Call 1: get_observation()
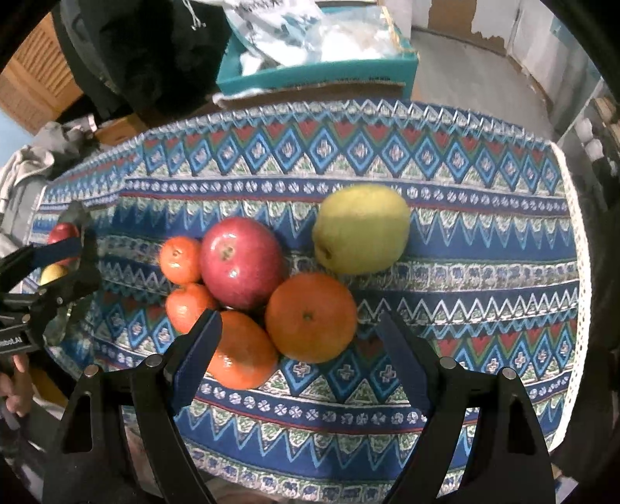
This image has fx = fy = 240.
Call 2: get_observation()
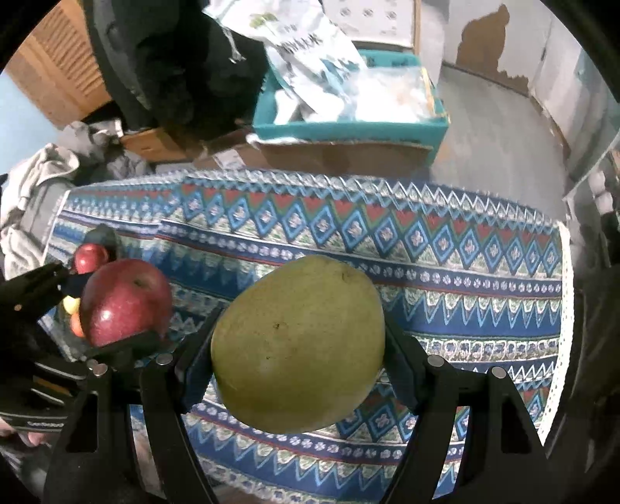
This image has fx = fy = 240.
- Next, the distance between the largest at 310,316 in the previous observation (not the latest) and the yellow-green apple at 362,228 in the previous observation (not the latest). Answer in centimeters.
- 7 cm
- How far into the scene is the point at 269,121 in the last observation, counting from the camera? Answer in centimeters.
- 42 cm
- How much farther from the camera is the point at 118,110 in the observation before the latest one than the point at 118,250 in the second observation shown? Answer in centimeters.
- 18 cm
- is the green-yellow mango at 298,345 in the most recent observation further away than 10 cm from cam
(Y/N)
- N
